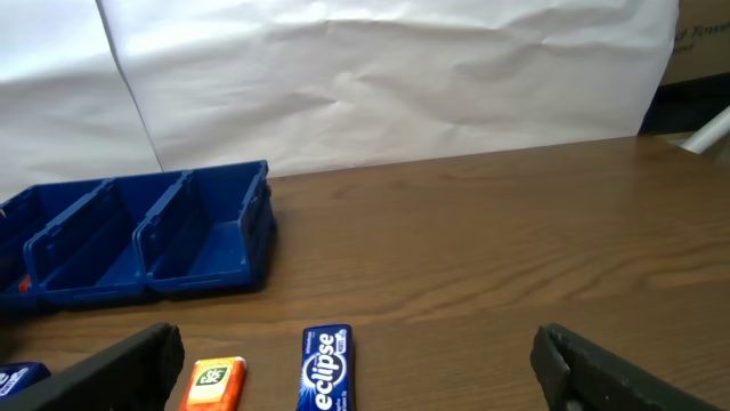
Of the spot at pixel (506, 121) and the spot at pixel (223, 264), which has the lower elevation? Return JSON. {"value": "spot at pixel (223, 264)"}
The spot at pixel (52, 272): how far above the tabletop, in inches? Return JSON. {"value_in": 1.9}
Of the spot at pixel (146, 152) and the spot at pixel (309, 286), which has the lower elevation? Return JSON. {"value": "spot at pixel (309, 286)"}
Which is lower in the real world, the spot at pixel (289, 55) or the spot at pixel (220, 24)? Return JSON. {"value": "spot at pixel (289, 55)"}
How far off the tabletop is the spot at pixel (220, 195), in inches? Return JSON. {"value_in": 1.7}
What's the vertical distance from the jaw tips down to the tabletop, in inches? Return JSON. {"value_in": 6.8}
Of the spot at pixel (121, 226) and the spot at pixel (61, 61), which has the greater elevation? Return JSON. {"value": "spot at pixel (61, 61)"}
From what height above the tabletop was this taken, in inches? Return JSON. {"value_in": 9.8}
